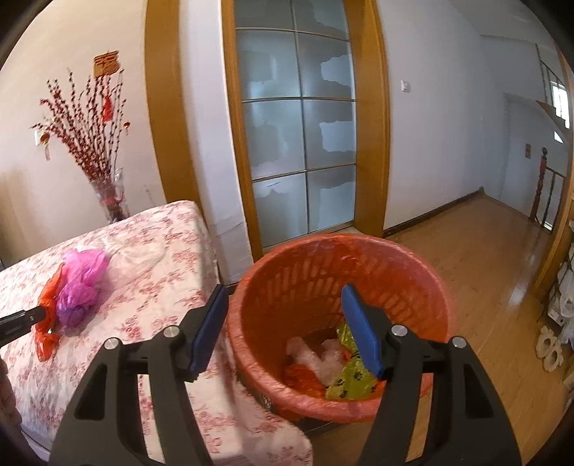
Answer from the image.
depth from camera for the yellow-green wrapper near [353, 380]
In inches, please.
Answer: 10.5 in
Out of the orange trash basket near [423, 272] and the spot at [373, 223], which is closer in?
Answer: The orange trash basket near [423, 272]
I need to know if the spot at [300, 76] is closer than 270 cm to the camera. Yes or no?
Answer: Yes
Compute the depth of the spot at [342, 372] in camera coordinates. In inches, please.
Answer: 11.8 in
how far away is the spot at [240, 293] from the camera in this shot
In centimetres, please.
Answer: 26.4 cm
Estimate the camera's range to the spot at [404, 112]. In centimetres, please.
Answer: 126.3 cm
